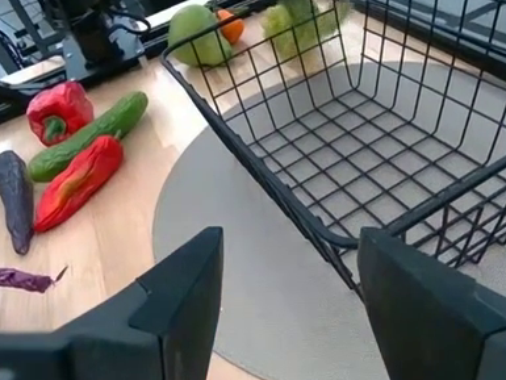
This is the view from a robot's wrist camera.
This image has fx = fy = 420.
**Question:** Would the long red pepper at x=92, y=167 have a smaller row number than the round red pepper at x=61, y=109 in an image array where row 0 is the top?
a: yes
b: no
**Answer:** b

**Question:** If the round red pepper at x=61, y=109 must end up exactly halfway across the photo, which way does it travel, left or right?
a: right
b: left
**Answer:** a

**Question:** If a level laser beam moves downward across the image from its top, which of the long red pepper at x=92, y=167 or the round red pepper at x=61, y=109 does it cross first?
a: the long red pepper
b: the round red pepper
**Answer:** b

